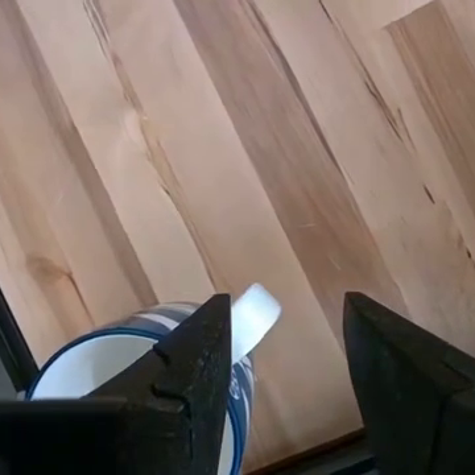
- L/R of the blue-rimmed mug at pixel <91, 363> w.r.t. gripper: Left.
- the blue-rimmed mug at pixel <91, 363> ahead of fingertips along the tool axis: 5.0 cm.
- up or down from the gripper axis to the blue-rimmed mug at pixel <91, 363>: Down.
